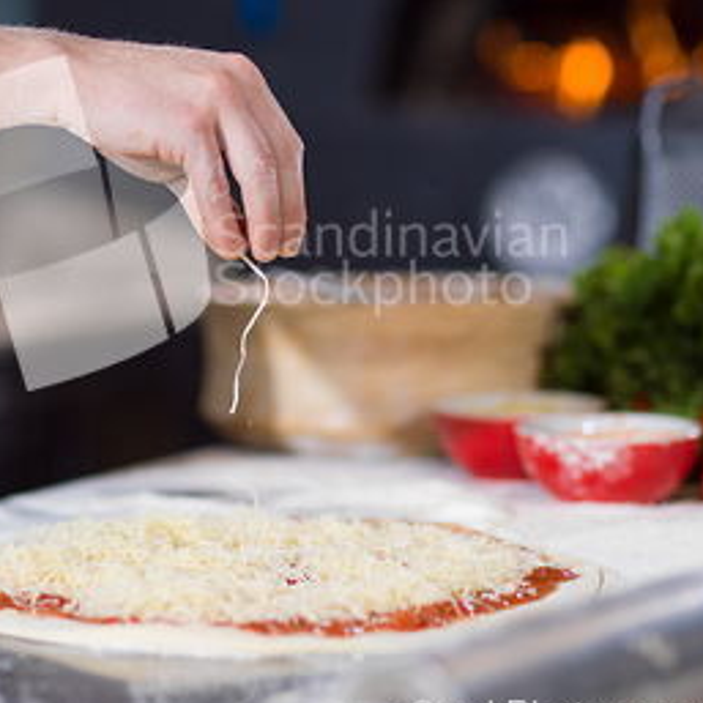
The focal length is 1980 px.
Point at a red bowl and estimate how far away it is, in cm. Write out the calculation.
Location: (608, 455)
Endpoints: (521, 455), (696, 455)
Apparent size = 696 - 521 = 175 px
Actual size: about 10.7 cm
Depth = focal length * actual size / apparent size = 1980 * 10.7 / 175 = 121.1 cm
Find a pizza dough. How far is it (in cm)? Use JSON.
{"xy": [236, 581], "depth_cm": 98.3}
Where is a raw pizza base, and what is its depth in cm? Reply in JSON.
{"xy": [220, 635], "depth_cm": 92.3}
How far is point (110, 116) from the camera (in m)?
0.997
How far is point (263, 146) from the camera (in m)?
1.003
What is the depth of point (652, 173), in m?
1.671
